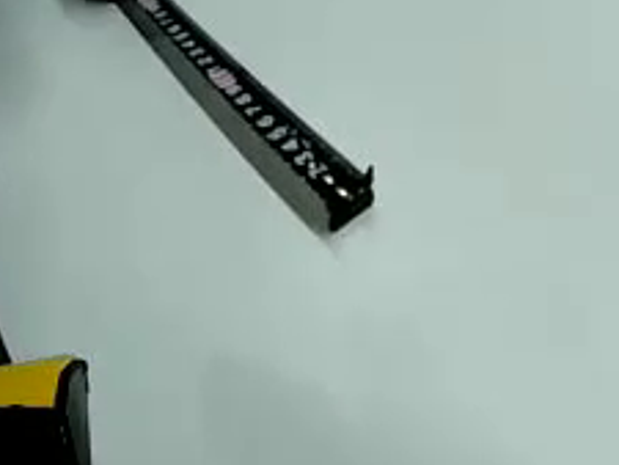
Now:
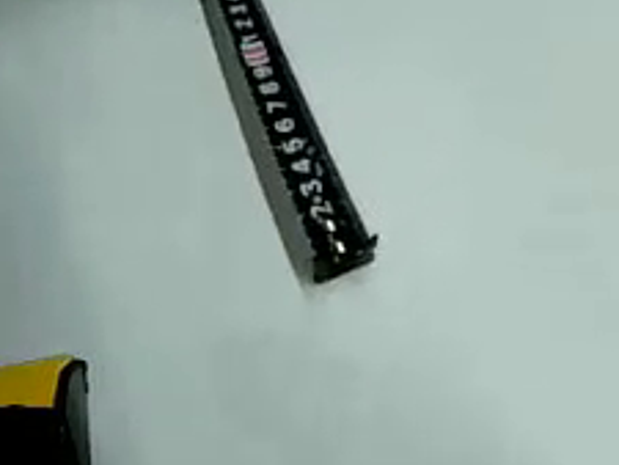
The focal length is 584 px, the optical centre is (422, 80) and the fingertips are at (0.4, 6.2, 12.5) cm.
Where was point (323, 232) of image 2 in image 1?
[326, 186]
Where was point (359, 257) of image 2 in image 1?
[362, 197]
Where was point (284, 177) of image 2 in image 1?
[280, 155]
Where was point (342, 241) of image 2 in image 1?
[344, 187]
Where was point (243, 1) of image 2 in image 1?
[199, 45]
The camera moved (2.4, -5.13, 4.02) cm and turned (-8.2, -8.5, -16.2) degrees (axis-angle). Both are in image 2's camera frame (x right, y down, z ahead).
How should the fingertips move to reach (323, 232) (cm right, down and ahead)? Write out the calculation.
Match in image 1: (326, 186)
Lens distortion: small
Corrected for the turn = (326, 186) rotated by (8.2, 8.5, 16.2) degrees = (400, 83)
Parallax in y = 83 - 232 = -149 px
Pixels from centre = 83 - 80 = 3 px
Depth = (focal length × move down - pixels from centre × move ahead) / parallax = (584 × (-5.13) - 3 × 4.02) / (-149) = (-2995.92 - 12.06) / (-149) = -3007.98 / (-149) = 20.2 cm
Right of the camera ≈ -3.5 cm
Down from the camera ≈ 5.4 cm
Offset = (right, down, depth) - fingertips = (-3.5, 5.4, 20.2) - (0.4, 6.2, 12.5) = (-3.9, -0.8, 7.7) cm
Would the fingertips close on that exact spot? no
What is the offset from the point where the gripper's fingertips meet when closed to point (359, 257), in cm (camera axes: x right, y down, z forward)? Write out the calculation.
Match in image 1: (362, 197)
Lens distortion: small
Corrected for the turn = (362, 197) rotated by (8.2, 8.5, 16.2) degrees = (430, 104)
Parallax in y = 104 - 257 = -153 px
Pixels from centre = 104 - 80 = 24 px
Depth = (focal length × move down - pixels from centre × move ahead) / parallax = (584 × (-5.13) - 24 × 4.02) / (-153) = (-2995.92 - 96.48) / (-153) = -3092.4 / (-153) = 20.2 cm
Right of the camera ≈ -2.3 cm
Down from the camera ≈ 6.4 cm
Offset = (right, down, depth) - fingertips = (-2.3, 6.4, 20.2) - (0.4, 6.2, 12.5) = (-2.7, 0.2, 7.7) cm
Would the fingertips close on that exact spot? no
